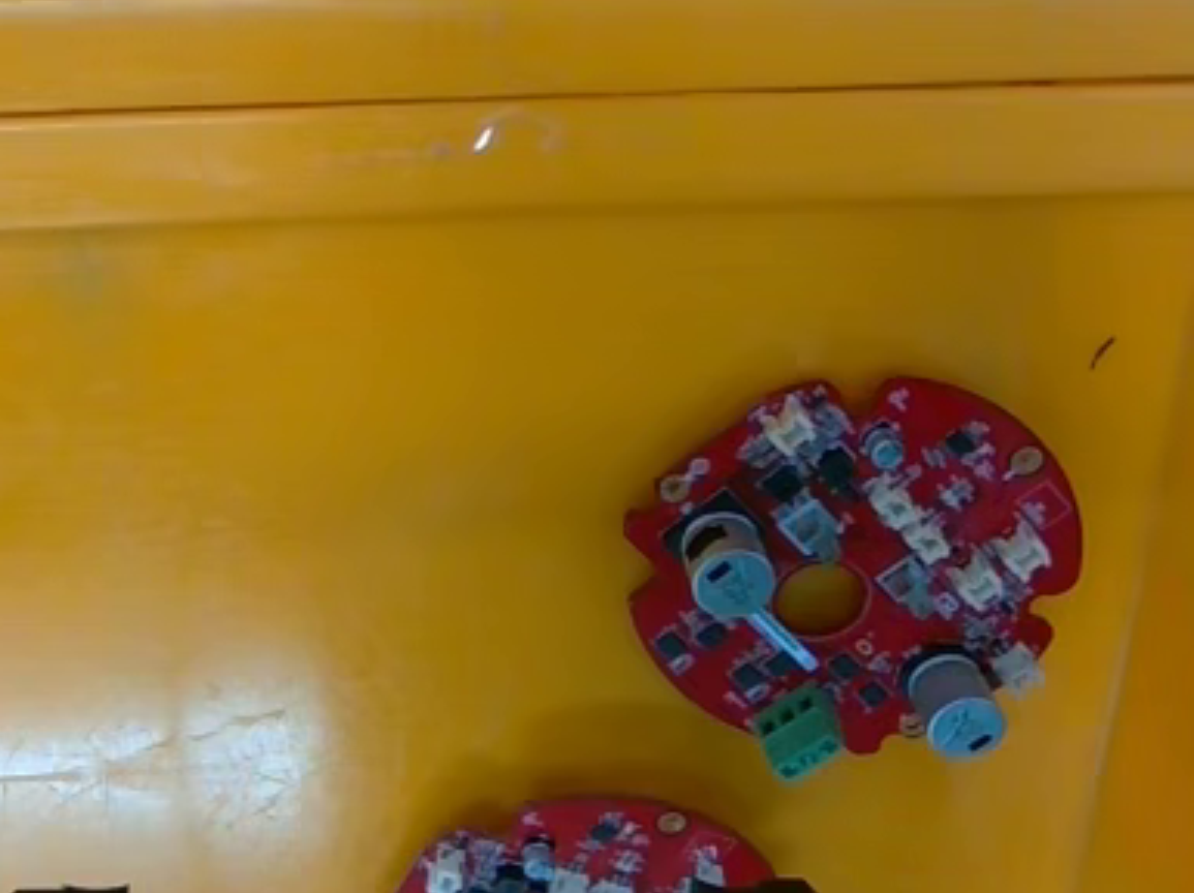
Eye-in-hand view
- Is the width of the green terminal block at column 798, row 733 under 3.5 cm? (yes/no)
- yes
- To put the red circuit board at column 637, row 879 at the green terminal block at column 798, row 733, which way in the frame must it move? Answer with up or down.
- up
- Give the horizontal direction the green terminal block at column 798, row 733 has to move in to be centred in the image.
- left
